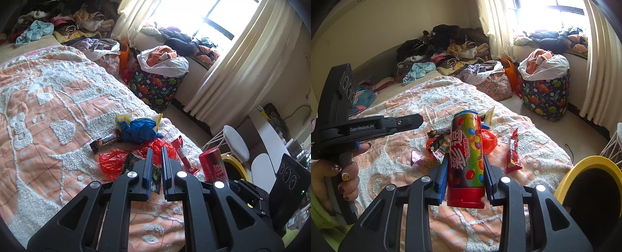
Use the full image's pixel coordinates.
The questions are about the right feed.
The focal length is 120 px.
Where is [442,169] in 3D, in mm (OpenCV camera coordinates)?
(-19, 34, 92)

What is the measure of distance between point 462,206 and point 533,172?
17.1 cm

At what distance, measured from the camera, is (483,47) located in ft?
4.742

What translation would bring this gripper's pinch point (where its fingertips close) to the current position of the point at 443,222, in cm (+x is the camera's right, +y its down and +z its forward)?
(-3.7, 11.9, 1.7)

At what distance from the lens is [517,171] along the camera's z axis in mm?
183

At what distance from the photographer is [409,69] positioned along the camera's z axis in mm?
1244

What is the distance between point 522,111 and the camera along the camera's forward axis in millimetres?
1144

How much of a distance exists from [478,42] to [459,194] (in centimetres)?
186.8

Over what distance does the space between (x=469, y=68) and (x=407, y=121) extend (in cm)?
136.3

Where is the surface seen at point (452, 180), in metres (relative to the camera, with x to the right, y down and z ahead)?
(-0.011, 0.044, 0.092)

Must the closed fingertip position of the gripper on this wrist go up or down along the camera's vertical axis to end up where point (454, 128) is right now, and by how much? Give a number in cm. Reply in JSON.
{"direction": "up", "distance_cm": 3.6}

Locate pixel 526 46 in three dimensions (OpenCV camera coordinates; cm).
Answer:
(78.8, -104.6, 112.5)

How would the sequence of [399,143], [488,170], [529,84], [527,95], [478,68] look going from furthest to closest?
[478,68], [527,95], [529,84], [399,143], [488,170]

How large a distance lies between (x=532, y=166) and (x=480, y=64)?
4.824 ft

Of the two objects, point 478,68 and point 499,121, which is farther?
point 478,68

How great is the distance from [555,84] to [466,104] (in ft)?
2.735

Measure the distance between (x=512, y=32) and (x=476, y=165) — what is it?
1758mm

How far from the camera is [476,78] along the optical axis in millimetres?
1209

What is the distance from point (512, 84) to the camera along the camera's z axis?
1.400 meters

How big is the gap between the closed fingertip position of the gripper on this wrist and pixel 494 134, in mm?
167

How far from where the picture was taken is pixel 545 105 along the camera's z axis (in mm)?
885

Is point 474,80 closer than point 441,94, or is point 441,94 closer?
point 441,94

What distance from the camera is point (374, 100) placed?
1.012m

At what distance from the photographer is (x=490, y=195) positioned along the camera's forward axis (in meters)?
0.070

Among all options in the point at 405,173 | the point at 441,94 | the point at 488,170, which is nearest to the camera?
the point at 488,170

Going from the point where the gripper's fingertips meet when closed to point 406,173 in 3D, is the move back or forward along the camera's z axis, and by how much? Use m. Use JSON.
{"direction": "forward", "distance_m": 0.096}

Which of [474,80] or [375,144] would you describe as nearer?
[375,144]
